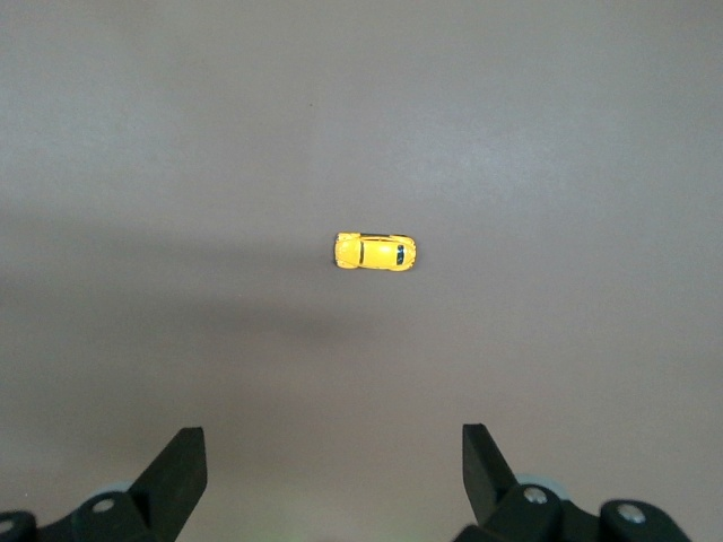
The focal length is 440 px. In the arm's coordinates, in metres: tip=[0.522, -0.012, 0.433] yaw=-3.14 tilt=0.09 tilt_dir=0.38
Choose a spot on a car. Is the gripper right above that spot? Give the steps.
Car: pixel (375, 251)
Going straight down, the gripper lands at: (381, 270)
Gap right in the picture ≈ -0.007 m
Gap up in the picture ≈ 0.026 m
Picture right, in the arm's axes = (cos(yaw), sin(yaw)) = (cos(-3.14), sin(-3.14)) = (-1.000, -0.002)
Picture up, in the arm's axes = (-sin(yaw), cos(yaw)) = (0.002, -1.000)
Move = gap right × picture right + gap up × picture up = -0.007 × (-1.000, -0.002) + 0.026 × (0.002, -1.000) = (0.007, -0.026) m
New position = tip + move = (0.522, -0.012) + (0.007, -0.026) = (0.529, -0.038) m
Length of the move = √(0.007² + (-0.026)²) = 0.027 m
Lined up (within 0.02 m)? 0.027 ≥ 0.02, so no
